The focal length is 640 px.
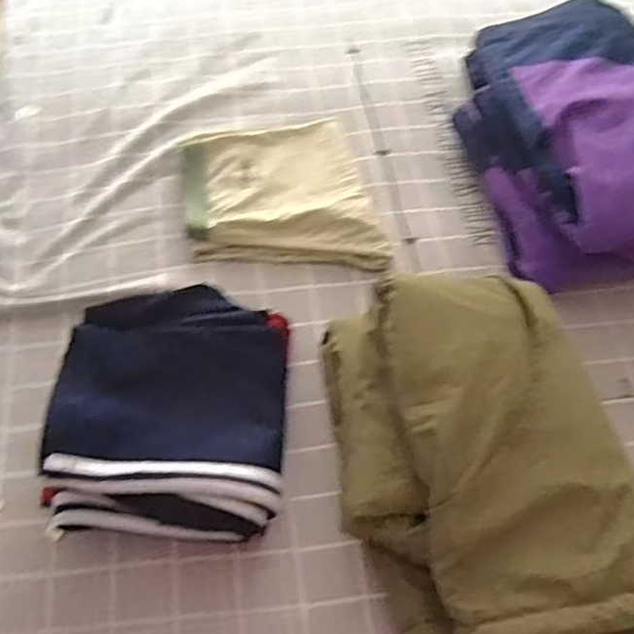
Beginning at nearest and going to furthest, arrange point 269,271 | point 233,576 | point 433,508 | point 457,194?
1. point 433,508
2. point 233,576
3. point 269,271
4. point 457,194

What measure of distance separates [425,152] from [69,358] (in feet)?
1.783

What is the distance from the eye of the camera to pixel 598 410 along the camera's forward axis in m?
0.617

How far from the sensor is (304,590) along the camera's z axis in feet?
2.013

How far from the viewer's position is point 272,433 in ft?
2.043

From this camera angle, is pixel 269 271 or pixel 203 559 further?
pixel 269 271

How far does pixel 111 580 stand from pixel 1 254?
0.411m

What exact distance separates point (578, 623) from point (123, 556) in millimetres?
399

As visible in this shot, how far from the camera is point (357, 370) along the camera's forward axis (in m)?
0.620

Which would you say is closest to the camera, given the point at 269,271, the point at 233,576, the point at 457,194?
the point at 233,576

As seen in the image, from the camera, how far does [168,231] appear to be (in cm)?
79.4

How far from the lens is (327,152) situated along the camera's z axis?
2.812 feet

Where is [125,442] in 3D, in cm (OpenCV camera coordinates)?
(-16.8, 11.0, 56.9)

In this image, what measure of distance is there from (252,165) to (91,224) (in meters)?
0.217

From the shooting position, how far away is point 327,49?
970 mm

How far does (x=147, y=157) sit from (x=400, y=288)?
0.428 meters

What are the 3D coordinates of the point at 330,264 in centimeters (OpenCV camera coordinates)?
(1.6, -6.4, 77.9)

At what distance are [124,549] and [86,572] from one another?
39 millimetres

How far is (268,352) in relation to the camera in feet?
2.124

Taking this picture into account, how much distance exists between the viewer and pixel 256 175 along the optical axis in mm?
817

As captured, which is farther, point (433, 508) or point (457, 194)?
point (457, 194)

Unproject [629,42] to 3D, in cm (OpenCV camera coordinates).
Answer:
(41.1, -36.2, 83.8)

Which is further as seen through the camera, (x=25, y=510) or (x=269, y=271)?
(x=269, y=271)
